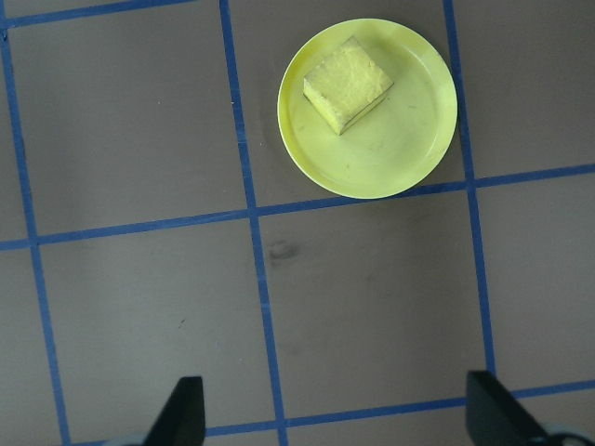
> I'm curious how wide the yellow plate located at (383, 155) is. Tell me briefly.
Somewhere near 7.3 in.
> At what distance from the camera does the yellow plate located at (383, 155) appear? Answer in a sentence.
That's 18.0 in.
